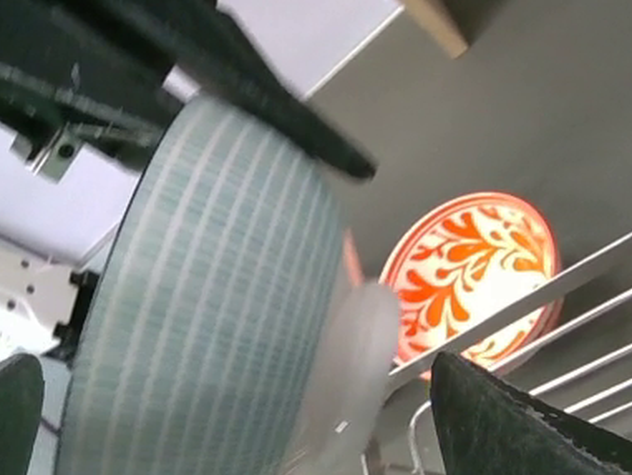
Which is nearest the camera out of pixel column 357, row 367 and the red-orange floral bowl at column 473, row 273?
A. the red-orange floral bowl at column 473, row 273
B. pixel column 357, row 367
B. pixel column 357, row 367
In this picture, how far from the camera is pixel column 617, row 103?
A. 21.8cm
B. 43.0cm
B. 43.0cm
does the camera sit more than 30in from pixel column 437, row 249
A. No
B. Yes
A. No
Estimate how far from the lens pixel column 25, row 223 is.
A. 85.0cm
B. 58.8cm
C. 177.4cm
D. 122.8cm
A. 85.0cm
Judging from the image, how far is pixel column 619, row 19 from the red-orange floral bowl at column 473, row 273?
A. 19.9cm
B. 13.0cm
A. 19.9cm
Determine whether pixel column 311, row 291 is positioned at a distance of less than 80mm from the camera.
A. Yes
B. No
B. No
